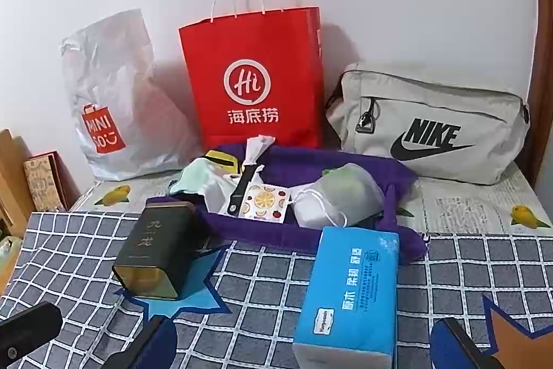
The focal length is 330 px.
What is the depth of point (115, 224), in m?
0.479
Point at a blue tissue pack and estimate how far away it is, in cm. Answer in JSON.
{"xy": [346, 324], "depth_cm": 28.0}
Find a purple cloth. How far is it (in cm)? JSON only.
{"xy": [286, 166], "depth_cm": 58.5}
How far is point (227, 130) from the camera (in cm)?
59.9
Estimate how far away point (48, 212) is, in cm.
50.3
